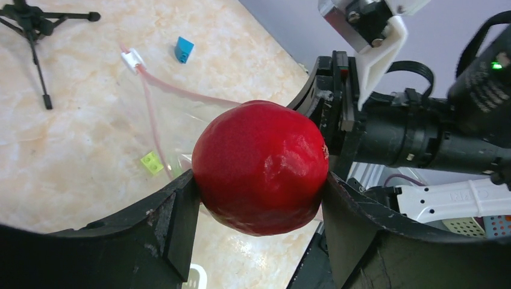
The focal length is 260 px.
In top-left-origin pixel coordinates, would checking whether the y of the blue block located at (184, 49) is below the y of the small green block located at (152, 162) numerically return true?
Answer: yes
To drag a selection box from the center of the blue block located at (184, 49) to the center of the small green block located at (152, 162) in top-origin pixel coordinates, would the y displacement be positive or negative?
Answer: positive
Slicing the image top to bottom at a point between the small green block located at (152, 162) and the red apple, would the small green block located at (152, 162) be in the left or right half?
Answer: left
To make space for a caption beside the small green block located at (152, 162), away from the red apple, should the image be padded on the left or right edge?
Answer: left
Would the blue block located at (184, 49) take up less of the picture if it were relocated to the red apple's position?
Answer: no
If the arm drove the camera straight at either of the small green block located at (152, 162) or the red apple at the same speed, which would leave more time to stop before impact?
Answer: the small green block
